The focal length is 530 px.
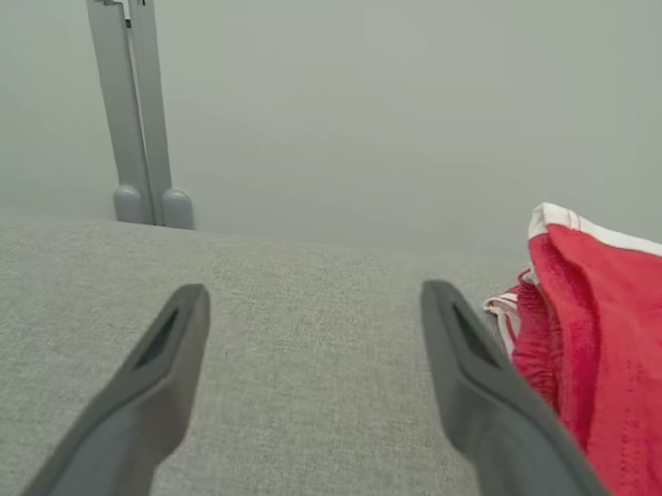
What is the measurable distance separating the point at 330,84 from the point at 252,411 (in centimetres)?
46.9

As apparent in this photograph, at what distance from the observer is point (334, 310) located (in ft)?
1.019

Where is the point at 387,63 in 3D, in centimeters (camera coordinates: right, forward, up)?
(6.3, 60.5, 20.7)

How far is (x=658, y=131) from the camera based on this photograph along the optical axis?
24.56 inches

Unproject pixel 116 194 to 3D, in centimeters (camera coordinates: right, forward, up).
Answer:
(-29.9, 72.4, 7.4)

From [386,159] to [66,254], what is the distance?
423 millimetres

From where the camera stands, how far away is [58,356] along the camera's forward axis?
0.256 metres

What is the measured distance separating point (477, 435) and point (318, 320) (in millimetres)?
225

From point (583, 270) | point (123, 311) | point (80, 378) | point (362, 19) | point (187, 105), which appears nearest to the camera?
point (583, 270)

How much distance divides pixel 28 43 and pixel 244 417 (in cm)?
60.5

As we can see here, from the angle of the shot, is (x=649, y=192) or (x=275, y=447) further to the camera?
(x=649, y=192)

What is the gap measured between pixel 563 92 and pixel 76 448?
645mm

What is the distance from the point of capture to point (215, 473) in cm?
21.0

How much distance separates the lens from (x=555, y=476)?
6.6cm

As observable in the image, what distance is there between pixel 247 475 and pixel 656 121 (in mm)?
614

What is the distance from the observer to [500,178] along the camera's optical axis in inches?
26.35

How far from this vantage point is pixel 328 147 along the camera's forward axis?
66.6 centimetres

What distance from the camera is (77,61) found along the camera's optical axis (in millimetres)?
630

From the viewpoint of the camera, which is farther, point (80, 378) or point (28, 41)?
point (28, 41)

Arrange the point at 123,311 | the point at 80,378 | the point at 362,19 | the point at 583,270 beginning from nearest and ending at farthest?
the point at 583,270
the point at 80,378
the point at 123,311
the point at 362,19

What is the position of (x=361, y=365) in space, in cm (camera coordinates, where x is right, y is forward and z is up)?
(1.5, 27.2, -6.0)

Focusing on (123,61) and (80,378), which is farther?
(123,61)

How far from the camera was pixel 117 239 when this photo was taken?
368mm
